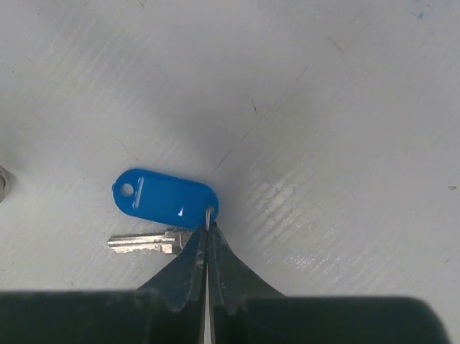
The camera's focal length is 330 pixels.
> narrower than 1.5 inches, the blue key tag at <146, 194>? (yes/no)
yes
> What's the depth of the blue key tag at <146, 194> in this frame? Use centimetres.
Around 15 centimetres.
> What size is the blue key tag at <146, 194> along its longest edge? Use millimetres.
I'd guess 50 millimetres.
